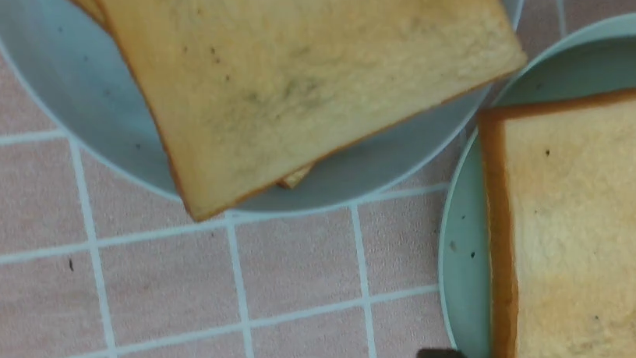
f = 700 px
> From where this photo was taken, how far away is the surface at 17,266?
9.3 inches
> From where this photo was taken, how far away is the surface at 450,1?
8.8 inches
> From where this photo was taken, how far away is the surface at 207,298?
10.0 inches
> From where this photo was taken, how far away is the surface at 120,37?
7.6 inches
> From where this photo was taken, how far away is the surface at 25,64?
8.8 inches
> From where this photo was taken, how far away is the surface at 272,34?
8.1 inches
